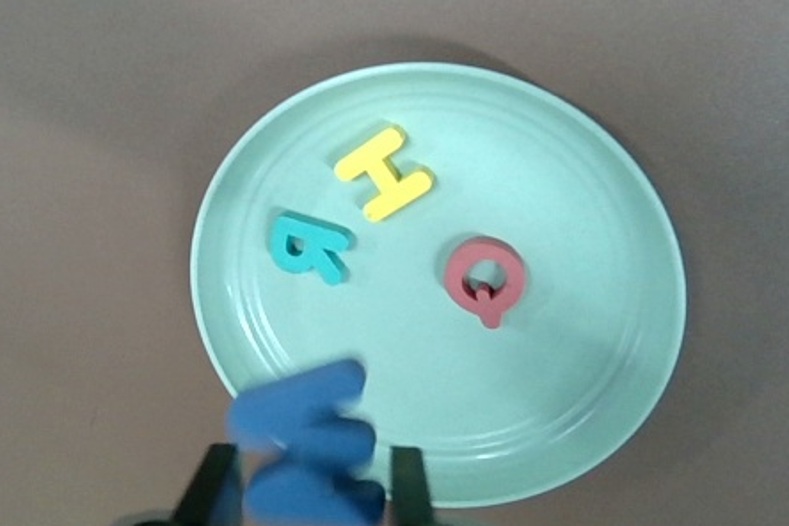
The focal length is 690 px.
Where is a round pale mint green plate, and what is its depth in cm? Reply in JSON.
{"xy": [512, 407], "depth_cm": 30.9}
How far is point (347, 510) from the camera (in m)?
0.14
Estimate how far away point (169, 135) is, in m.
0.30
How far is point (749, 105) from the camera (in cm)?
25.1
